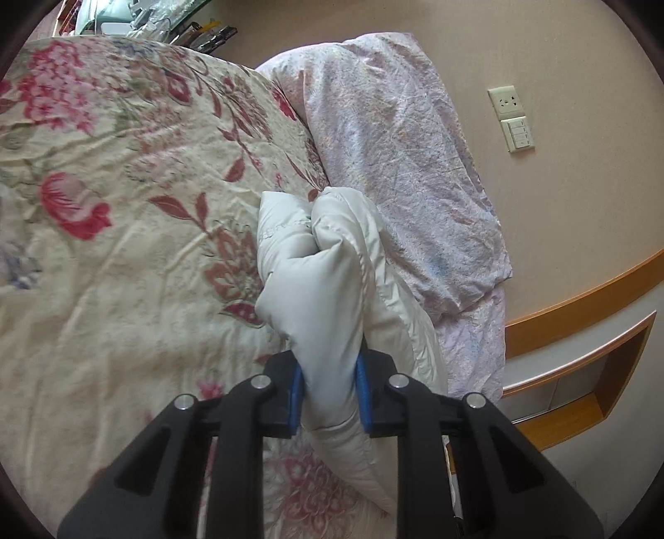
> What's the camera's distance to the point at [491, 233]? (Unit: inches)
19.5
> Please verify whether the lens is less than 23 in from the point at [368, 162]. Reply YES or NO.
YES.
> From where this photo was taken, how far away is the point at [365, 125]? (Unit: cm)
38.0
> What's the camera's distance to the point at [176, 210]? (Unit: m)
0.137
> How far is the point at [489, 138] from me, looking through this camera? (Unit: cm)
47.8
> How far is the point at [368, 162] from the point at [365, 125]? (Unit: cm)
6.7
